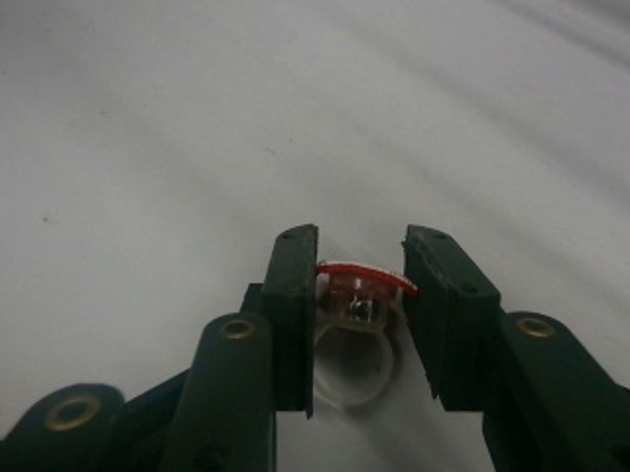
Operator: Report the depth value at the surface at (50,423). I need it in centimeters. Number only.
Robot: 5.3
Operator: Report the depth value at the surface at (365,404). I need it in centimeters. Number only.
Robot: 9.8
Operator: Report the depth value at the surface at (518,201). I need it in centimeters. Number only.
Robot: 12.5
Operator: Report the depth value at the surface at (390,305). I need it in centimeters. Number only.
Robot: 9.1
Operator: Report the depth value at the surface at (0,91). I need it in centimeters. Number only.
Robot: 15.9
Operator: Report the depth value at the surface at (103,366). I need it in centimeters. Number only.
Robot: 11.1
